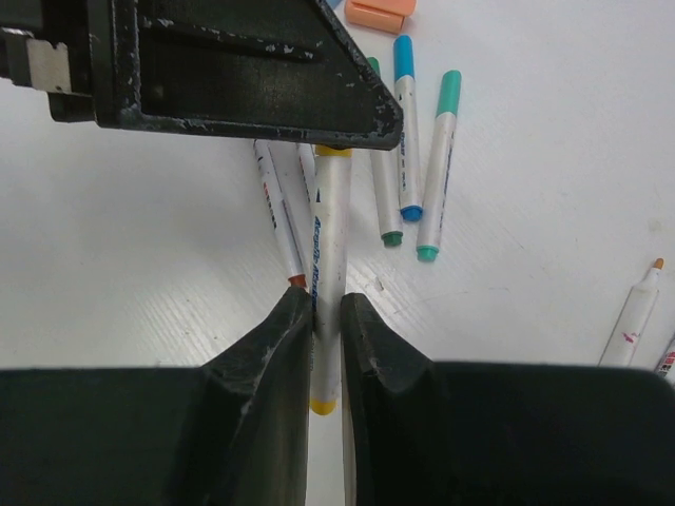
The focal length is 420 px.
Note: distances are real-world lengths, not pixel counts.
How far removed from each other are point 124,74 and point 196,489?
0.299 ft

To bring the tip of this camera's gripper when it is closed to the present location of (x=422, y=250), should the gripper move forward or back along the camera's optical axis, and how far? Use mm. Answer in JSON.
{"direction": "forward", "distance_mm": 95}

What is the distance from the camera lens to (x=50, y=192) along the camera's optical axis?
0.858 ft

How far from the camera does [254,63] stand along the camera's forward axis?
111 mm

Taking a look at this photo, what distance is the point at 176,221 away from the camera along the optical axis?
0.256 metres

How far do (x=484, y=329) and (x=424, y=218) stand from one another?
0.073 metres

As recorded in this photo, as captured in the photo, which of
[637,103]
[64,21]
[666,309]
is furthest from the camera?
[637,103]

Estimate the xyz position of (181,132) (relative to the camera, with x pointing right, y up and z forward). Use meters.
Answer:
(-0.038, 0.029, 0.102)

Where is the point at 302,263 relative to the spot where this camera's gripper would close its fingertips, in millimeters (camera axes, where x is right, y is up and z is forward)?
(-17, 11, 97)

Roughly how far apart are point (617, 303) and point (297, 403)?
0.230m

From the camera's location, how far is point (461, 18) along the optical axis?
0.278 m

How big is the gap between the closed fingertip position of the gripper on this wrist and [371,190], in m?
0.123

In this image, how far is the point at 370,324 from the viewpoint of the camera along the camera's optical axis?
0.349 feet

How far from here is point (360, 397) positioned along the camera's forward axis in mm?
71

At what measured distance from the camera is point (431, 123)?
0.263 metres

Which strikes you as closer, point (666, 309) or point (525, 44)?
point (666, 309)

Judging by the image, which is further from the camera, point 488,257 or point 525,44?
point 525,44

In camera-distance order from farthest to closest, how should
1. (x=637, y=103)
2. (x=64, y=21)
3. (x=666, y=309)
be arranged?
(x=637, y=103) → (x=666, y=309) → (x=64, y=21)

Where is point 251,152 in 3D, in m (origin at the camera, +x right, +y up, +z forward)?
(-0.053, 0.062, 0.263)

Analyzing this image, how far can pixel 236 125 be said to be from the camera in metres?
0.109

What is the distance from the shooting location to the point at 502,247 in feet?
0.811

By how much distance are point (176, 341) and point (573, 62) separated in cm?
30.7

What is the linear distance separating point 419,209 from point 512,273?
67 millimetres

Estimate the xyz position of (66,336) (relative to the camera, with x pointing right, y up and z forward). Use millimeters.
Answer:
(-159, -52, 244)

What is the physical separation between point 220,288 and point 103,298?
0.072m

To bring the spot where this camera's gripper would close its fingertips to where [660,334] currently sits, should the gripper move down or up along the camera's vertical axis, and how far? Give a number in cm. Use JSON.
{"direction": "down", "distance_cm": 3.0}
